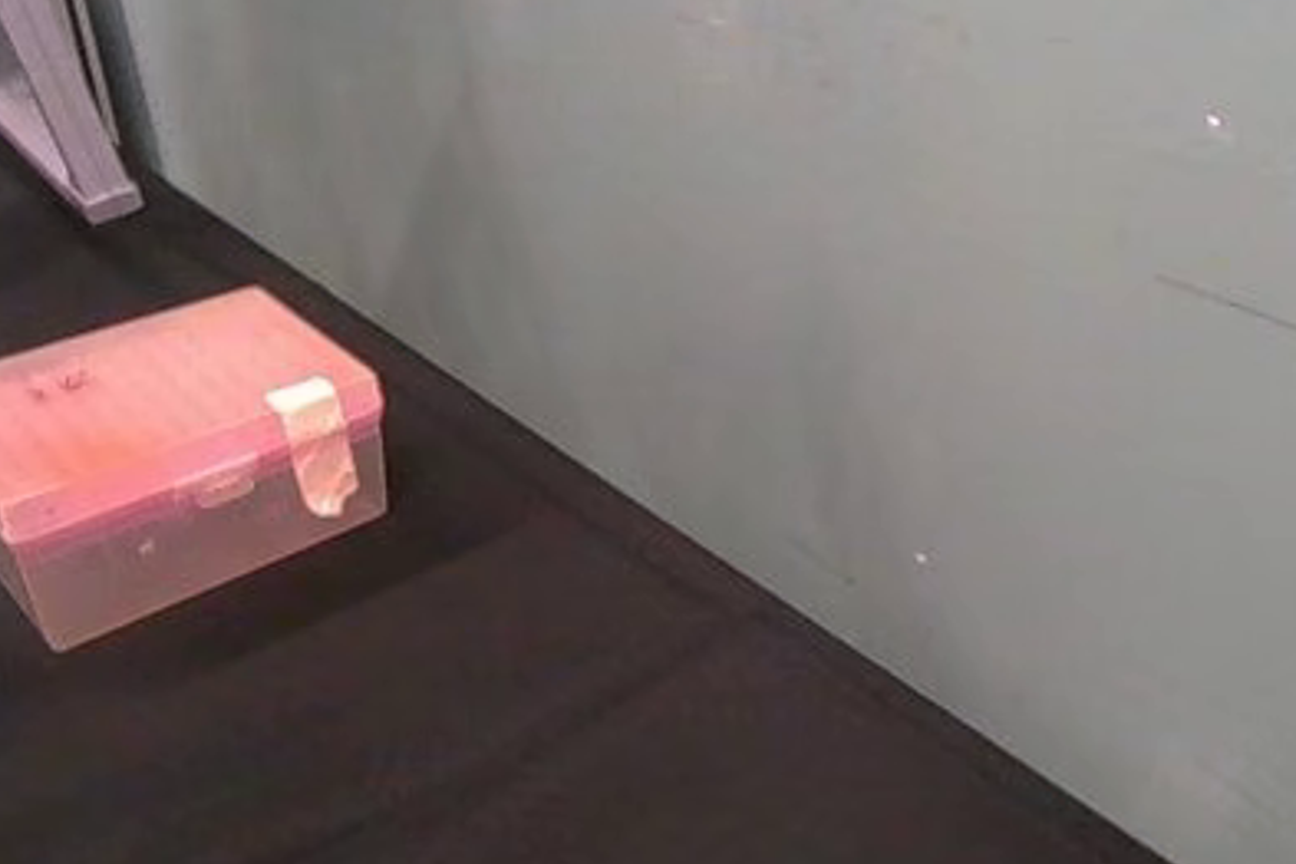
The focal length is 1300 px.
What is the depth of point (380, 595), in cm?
40.3
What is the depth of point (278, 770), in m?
0.346
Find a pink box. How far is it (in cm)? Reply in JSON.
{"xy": [150, 460], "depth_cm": 36.5}
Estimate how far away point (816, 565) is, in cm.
97.1
